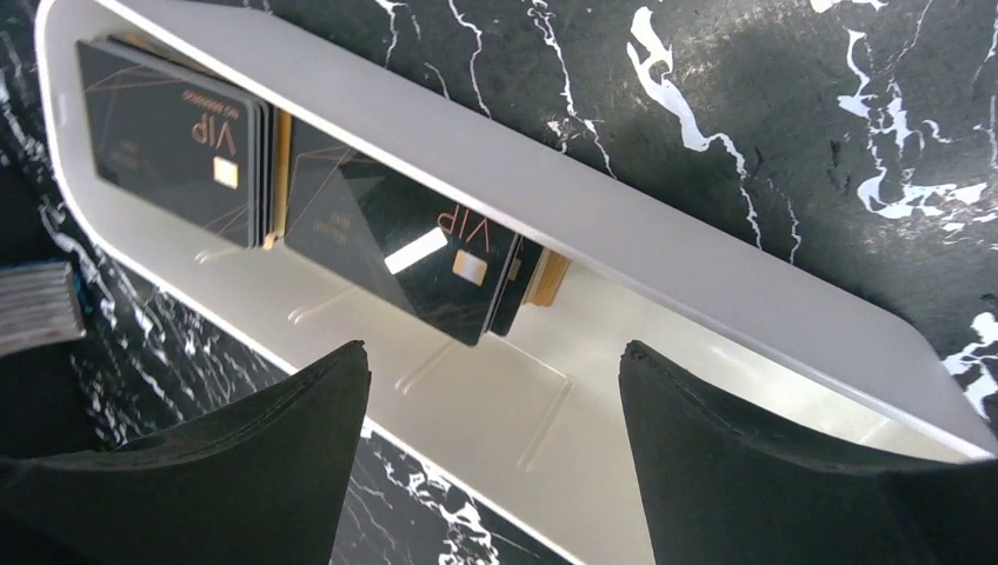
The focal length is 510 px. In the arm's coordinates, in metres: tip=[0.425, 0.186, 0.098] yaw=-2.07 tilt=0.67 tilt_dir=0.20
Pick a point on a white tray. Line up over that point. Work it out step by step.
White tray: pixel (500, 409)
Spot straight below the gripper: (576, 271)
Offset right in the picture ≈ -0.017 m
Offset up in the picture ≈ -0.050 m
Picture right, in the arm's axes = (cos(yaw), sin(yaw)) = (cos(-2.07), sin(-2.07)) = (-0.479, -0.878)
Picture up, in the arm's axes = (-sin(yaw), cos(yaw)) = (0.878, -0.479)
Move = offset right × picture right + offset up × picture up = -0.017 × (-0.479, -0.878) + (-0.050) × (0.878, -0.479) = (-0.036, 0.039) m
New position = tip + move = (0.425, 0.186) + (-0.036, 0.039) = (0.389, 0.225) m
Distance to move = √((-0.036)² + 0.039²) = 0.053 m
Already lined up (within 0.02 m)? 0.053 ≥ 0.02, so no
